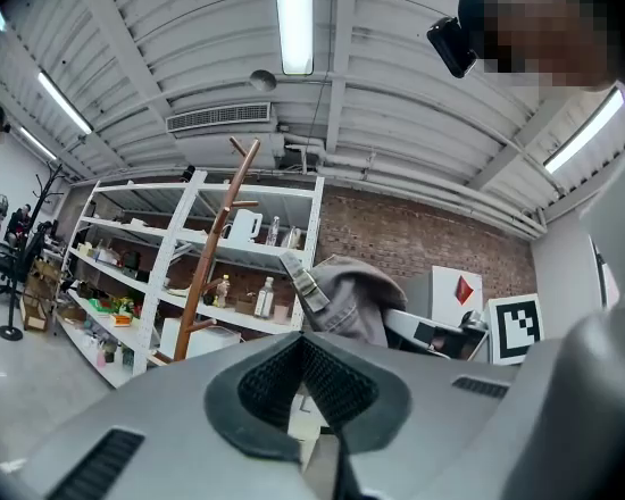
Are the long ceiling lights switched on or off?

They are switched on.

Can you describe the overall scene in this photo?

This is a wide-angle view of a workshop-like room with a ribbed white ceiling, bright strip lights and a brick wall. White shelves holding bottles and other assorted items stand along the wall, with a brown pole with pegs in front of them. A gripper fills the foreground, and a grey garment is visible beyond it.

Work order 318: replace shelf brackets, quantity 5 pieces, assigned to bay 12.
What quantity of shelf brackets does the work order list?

The work order lists 5 pieces.

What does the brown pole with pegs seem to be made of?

It seems to be made of wood.

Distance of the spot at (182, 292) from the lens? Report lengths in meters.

about 0.93 m

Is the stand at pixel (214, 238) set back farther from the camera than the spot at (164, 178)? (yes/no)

no

